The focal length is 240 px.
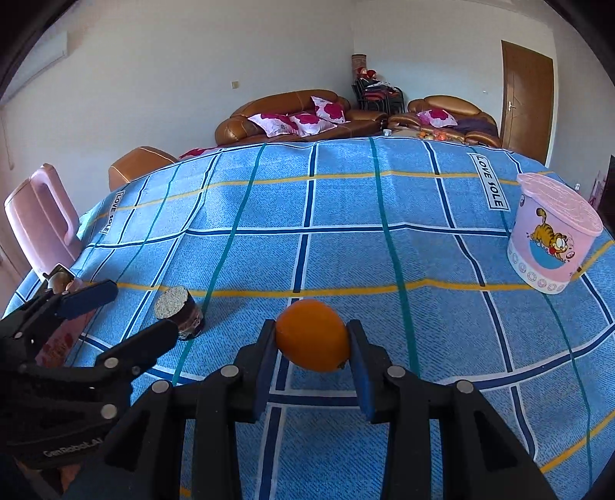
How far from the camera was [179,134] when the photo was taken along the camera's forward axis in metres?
1.829

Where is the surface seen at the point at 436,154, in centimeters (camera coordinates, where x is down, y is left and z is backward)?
(-14.1, -16.3, -24.8)

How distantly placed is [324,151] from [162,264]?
0.787 ft

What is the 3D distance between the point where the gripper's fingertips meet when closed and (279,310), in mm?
47

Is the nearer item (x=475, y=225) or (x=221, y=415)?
(x=221, y=415)

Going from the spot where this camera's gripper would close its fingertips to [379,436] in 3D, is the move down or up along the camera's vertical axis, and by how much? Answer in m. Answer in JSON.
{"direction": "down", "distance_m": 0.053}

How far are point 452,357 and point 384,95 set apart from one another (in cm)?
382.8

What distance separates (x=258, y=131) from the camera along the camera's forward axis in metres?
1.997

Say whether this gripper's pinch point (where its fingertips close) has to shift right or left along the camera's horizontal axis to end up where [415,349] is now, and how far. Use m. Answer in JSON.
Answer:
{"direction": "right", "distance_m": 0.063}

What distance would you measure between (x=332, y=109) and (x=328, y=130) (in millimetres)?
616

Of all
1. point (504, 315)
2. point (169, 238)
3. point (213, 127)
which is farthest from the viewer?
point (213, 127)

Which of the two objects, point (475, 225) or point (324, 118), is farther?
point (324, 118)

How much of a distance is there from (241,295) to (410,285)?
0.131m

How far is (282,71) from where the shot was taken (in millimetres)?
2263

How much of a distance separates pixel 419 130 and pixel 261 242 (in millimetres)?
2980

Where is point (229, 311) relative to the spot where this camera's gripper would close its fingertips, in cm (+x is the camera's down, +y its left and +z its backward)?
(0.0, 6.4, -4.6)

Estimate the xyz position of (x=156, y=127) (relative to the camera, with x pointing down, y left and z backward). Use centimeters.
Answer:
(-131.3, 146.9, -160.9)

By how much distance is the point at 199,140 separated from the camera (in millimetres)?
2017

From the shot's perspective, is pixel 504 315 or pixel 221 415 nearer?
pixel 221 415

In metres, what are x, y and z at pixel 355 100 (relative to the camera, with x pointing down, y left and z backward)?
(-2.755, -0.757, -3.217)

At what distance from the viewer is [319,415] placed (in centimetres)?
11.0

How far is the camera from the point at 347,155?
0.895 feet

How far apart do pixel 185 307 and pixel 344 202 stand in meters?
0.189

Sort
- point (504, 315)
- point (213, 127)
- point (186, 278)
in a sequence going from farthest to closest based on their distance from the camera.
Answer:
point (213, 127) > point (186, 278) > point (504, 315)

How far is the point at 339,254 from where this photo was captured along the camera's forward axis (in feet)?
0.665

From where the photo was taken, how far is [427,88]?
2603 mm

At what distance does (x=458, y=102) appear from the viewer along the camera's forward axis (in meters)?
2.256
